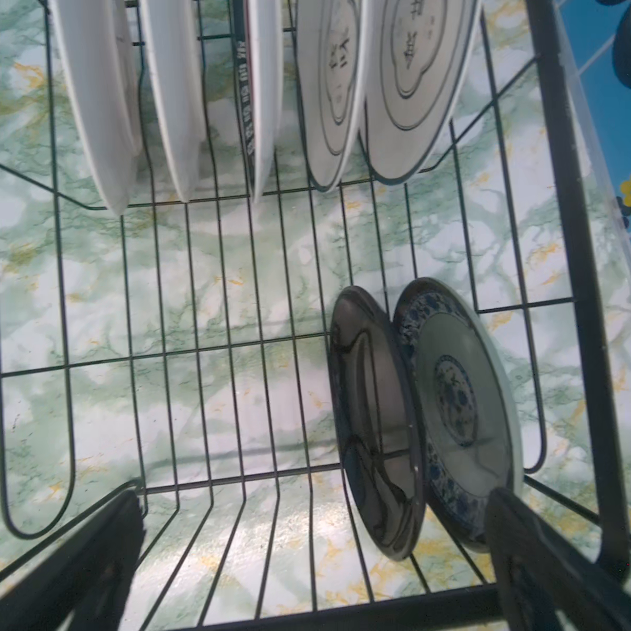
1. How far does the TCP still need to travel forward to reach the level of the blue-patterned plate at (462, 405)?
around 95 mm
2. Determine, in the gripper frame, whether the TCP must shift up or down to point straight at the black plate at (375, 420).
down
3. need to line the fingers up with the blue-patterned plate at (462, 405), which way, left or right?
right
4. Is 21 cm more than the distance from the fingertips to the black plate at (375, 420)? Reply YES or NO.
YES
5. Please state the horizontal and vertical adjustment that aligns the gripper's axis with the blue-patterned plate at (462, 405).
right: 88 mm / down: 47 mm
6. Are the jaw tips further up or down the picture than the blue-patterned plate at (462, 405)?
down
